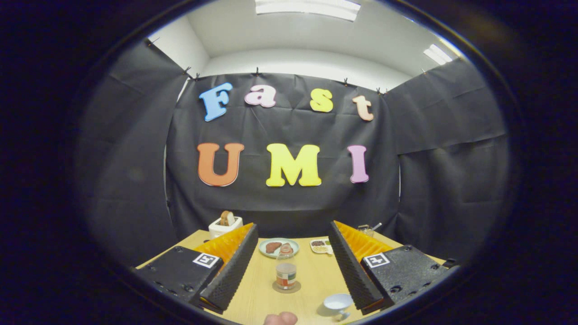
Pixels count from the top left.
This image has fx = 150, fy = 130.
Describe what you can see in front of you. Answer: A fisheye view shows my two black and orange gripper fingers over a wooden table with dishes and food-like items, in front of black cloth decorated with large colourful letters.
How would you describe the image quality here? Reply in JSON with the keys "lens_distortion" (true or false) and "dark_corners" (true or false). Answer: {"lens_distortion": true, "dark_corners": true}
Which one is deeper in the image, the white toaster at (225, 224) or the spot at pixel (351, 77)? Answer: The spot at pixel (351, 77).
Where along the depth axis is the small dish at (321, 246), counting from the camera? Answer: 641 millimeters.
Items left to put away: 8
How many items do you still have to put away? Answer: I still have 8 items to put away.
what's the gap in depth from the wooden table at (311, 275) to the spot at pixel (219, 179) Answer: 402 millimeters.
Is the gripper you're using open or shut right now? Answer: The gripper is open, with a wide gap between its fingers.
